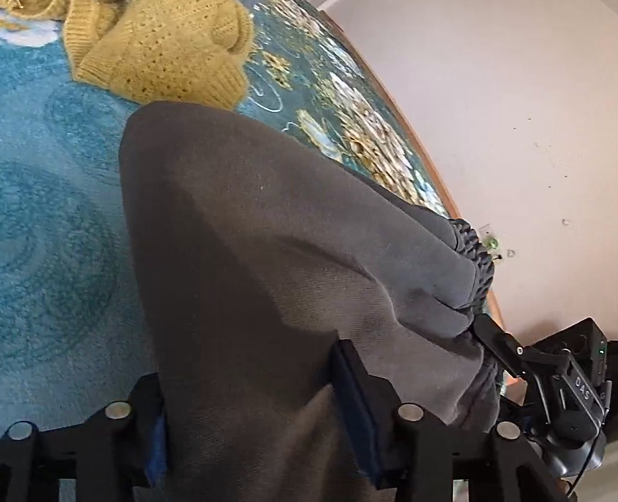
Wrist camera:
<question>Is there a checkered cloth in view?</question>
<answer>No.</answer>
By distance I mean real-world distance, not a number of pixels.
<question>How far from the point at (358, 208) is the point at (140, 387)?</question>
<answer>Around 114 mm.</answer>
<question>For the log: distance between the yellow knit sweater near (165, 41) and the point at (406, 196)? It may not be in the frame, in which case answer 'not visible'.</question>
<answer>Around 511 mm.</answer>
